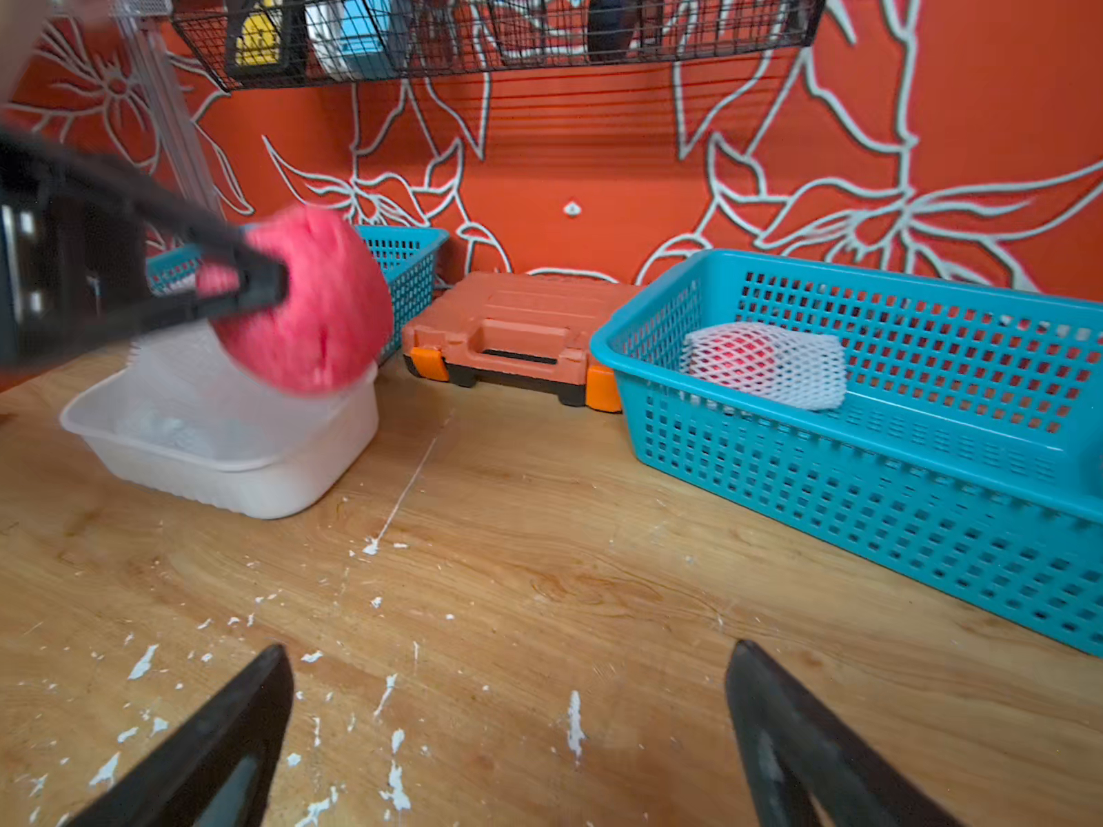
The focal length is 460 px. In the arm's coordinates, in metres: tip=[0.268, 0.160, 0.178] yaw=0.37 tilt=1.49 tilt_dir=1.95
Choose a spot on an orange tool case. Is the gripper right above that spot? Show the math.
Orange tool case: pixel (509, 325)
Spot straight below the gripper: below the picture
Gap right in the picture ≈ -0.011 m
Gap up in the picture ≈ 0.401 m
Picture right, in the arm's axes = (cos(yaw), sin(yaw)) = (cos(0.37), sin(0.37)) = (0.932, 0.362)
Picture up, in the arm's axes = (-sin(yaw), cos(yaw)) = (-0.362, 0.932)
Move = gap right · picture right + gap up · picture up = -0.011 · (0.932, 0.362) + 0.401 · (-0.362, 0.932) = (-0.155, 0.370) m
New position = tip + move = (0.268, 0.160) + (-0.155, 0.370) = (0.113, 0.530) m
Length of the move = √((-0.155)² + 0.370²) = 0.401 m
Lined up (within 0.02 m)? 0.401 ≥ 0.02, so no
